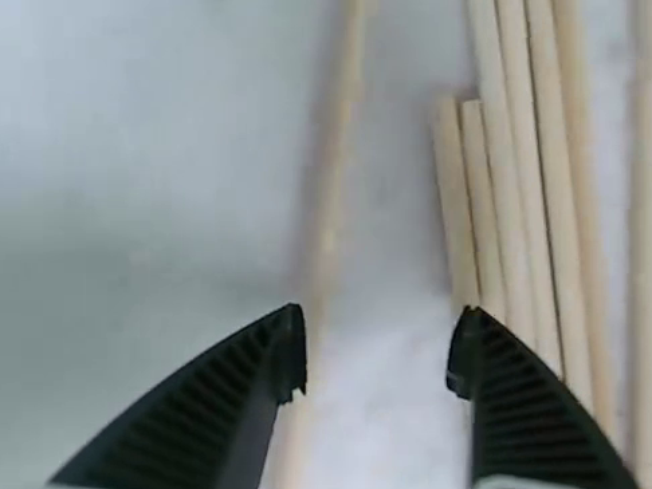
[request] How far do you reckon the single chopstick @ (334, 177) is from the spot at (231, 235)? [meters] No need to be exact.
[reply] 0.03 meters
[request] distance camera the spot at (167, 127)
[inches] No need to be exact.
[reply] 5 inches
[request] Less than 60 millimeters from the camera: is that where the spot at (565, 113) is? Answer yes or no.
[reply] no
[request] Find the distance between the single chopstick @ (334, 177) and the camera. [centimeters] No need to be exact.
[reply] 14 centimeters
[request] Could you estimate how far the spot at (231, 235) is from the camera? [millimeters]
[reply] 136 millimeters
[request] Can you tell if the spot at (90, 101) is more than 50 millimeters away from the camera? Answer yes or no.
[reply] yes
